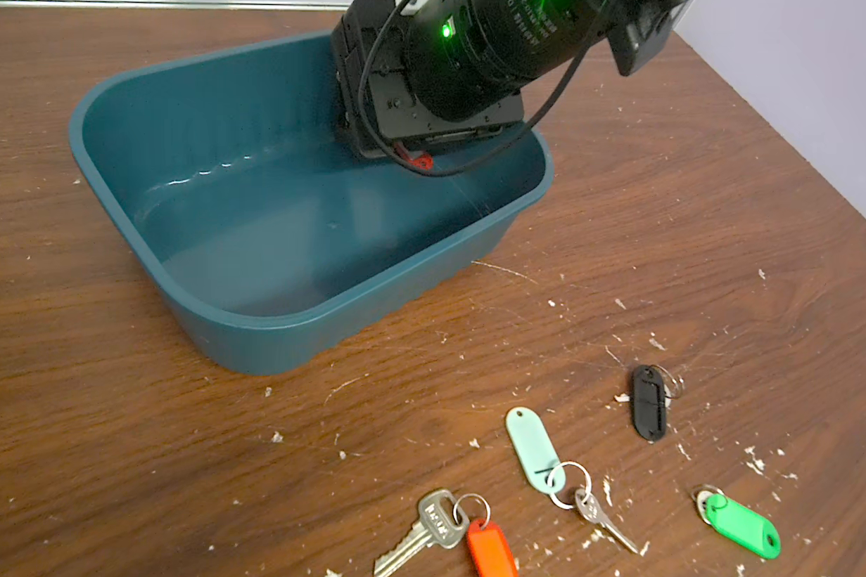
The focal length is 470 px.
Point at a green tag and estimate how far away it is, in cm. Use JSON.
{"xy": [742, 524], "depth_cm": 28.0}
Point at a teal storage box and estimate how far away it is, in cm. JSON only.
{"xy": [287, 240], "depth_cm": 29.8}
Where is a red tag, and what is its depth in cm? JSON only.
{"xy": [489, 547], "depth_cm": 23.0}
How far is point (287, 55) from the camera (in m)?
0.285
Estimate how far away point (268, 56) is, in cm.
27.7
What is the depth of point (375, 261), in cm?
30.8
